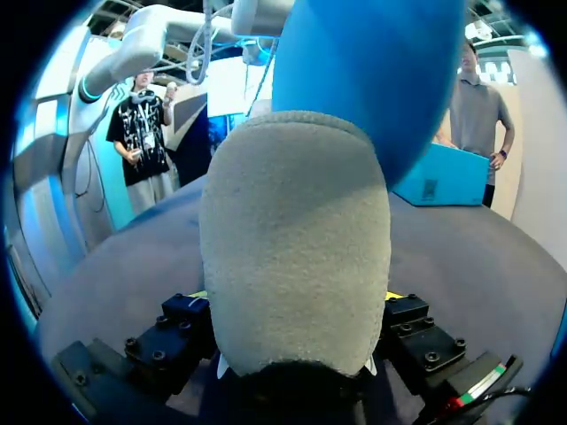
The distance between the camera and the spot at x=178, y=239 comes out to 24.2 cm.
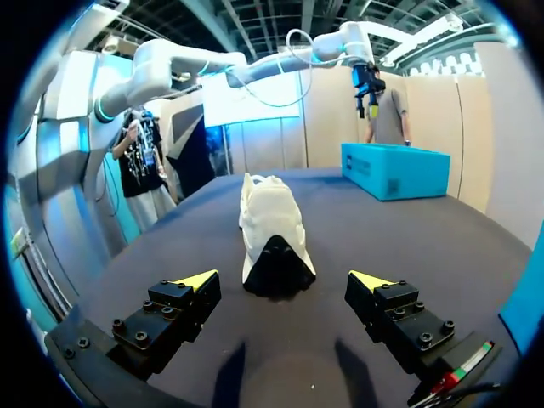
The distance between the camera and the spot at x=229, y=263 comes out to 25.4 cm.
